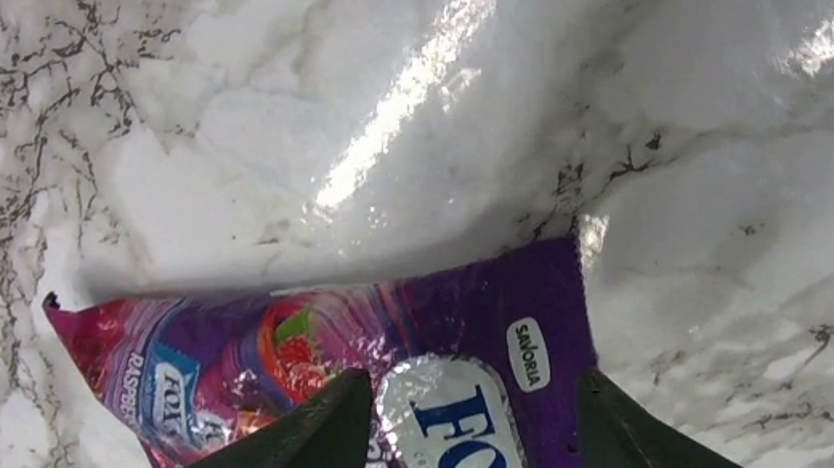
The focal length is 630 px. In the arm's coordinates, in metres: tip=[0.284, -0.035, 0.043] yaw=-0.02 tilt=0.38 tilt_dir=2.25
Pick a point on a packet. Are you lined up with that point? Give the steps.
Packet: pixel (477, 350)
Spot straight below the gripper: (488, 343)
Error right in the image ~ -0.003 m
Error up in the image ~ -0.002 m
Image right, in the arm's axes = (cos(yaw), sin(yaw)) = (cos(-0.02), sin(-0.02)) = (1.000, -0.020)
Image up, in the arm's axes = (-sin(yaw), cos(yaw)) = (0.020, 1.000)
Move = error right * image right + error up * image up = -0.003 * (1.000, -0.020) + (-0.002) * (0.020, 1.000) = (-0.003, -0.002) m
New position = tip + move = (0.284, -0.035) + (-0.003, -0.002) = (0.281, -0.037) m
Length of the move = sqrt((-0.003)**2 + (-0.002)**2) = 0.004 m
Lined up (within 0.02 m)? 0.004 < 0.02, so yes
